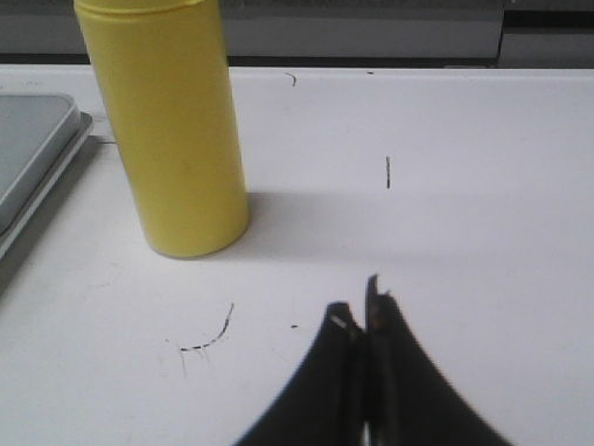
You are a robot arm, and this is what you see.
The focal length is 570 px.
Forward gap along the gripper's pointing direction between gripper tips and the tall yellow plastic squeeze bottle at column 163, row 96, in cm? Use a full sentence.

The tall yellow plastic squeeze bottle at column 163, row 96 lies ahead of the gripper tips, along the gripper axis, by 16.3 centimetres.

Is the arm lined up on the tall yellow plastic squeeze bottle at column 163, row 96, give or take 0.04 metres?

No

